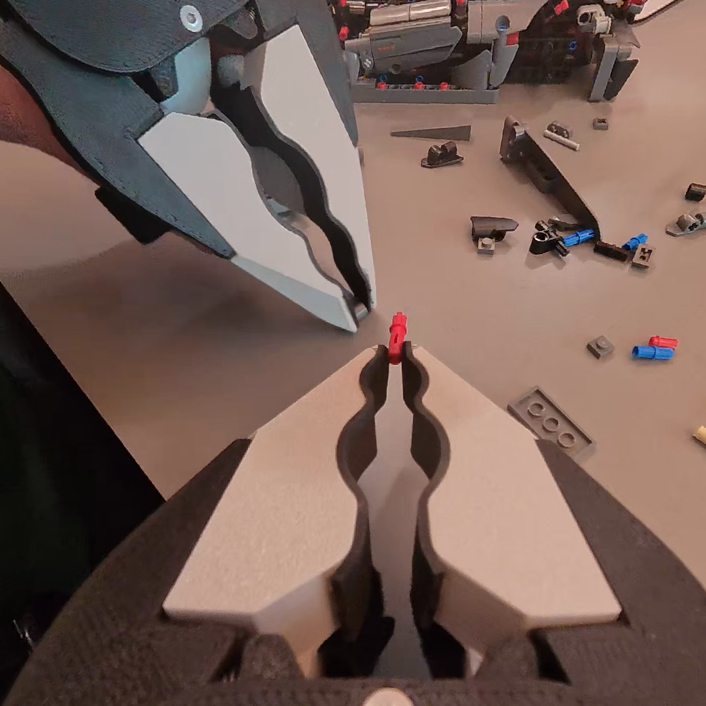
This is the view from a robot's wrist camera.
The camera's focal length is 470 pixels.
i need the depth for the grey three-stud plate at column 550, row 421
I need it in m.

0.174 m.

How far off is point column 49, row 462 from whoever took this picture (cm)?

19.6 cm.

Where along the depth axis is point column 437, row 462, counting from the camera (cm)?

9.9 cm.

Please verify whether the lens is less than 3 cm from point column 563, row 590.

Nope.

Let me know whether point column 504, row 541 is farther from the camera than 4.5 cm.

Yep.

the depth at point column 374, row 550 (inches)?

6.0 in.

